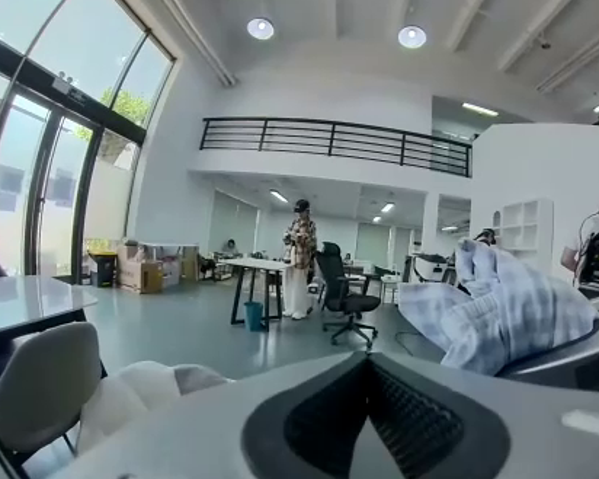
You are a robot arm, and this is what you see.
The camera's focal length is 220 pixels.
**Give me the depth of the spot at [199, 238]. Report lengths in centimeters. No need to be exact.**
Maybe 551 centimeters.

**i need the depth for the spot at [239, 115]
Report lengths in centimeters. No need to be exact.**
474 centimeters.

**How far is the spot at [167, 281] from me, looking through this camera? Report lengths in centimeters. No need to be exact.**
I'd say 389 centimeters.

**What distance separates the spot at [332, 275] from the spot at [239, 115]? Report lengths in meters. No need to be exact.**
roughly 4.30 meters

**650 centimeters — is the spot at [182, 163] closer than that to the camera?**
yes

